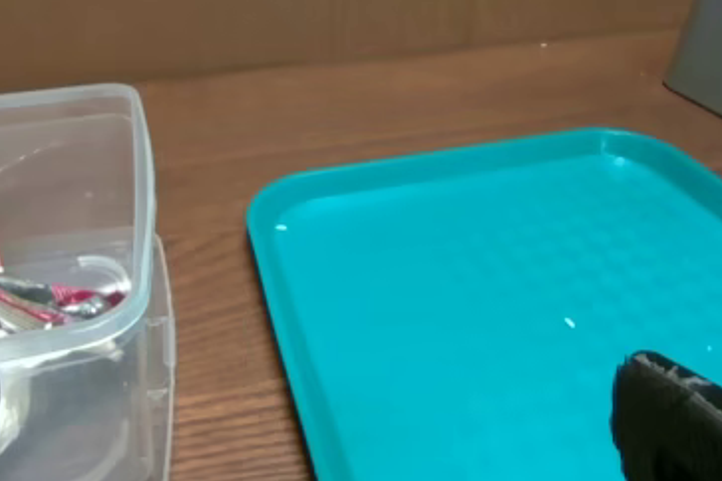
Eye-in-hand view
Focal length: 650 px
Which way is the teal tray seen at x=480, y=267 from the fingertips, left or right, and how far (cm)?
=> right by 9.8
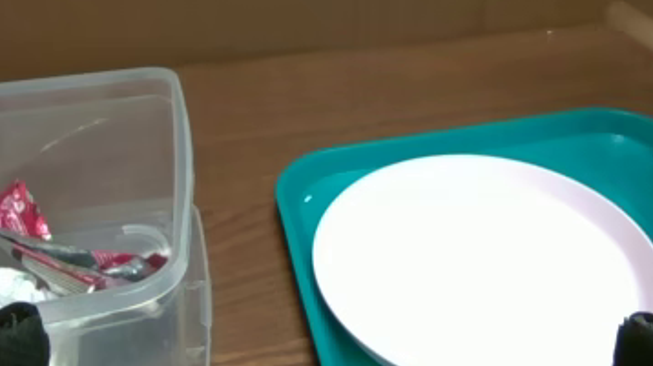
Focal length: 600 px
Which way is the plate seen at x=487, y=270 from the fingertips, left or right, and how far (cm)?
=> right by 8.8
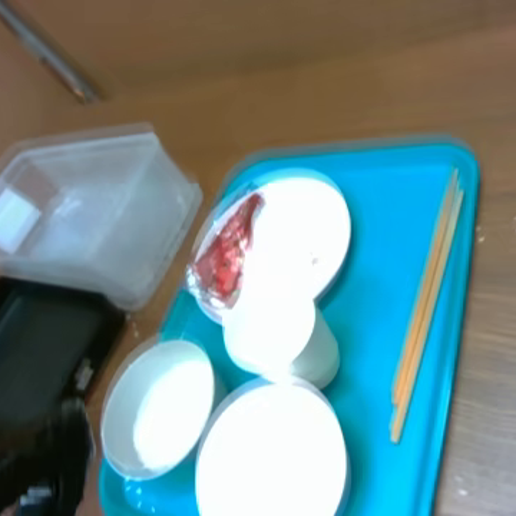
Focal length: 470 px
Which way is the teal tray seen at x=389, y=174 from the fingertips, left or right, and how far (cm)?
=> right by 8.2
